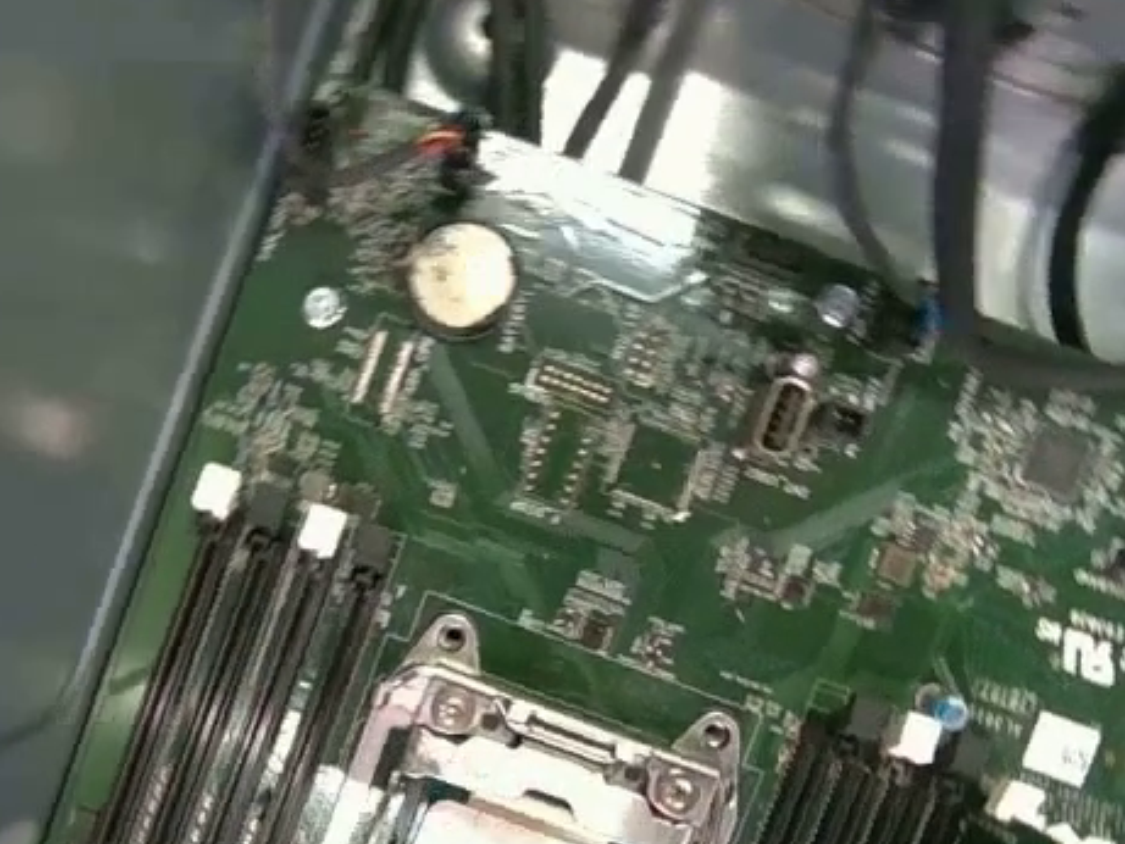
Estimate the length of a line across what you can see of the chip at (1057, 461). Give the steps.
Physical span ≈ 1.2 cm
Edges: (1045, 488), (1070, 433)
Apparent span = √((1070 − 1045)² + (488 − 433)²) = 60 px
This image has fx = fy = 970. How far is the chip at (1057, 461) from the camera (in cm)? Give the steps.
Distance from the camera = focal length × physical span / apparent span = 970 × 1.2 / 60 = 19.4 cm
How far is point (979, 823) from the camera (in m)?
0.181
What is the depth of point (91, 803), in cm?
19.4
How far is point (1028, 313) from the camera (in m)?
0.202
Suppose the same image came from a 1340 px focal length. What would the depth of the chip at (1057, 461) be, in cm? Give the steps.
Distance from the camera = focal length × physical span / apparent span = 1340 × 1.2 / 60 = 26.8 cm
